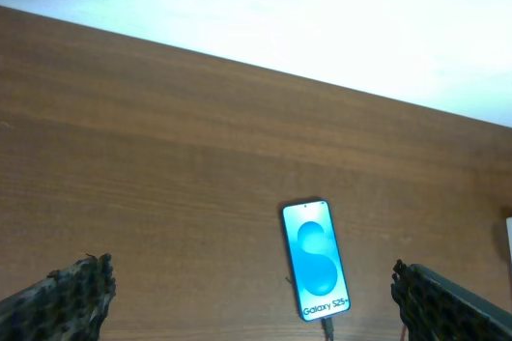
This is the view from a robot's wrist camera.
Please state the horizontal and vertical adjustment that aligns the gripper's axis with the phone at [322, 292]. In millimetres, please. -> right 87mm / down 275mm
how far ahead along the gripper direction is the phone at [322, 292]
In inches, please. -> 9.6in
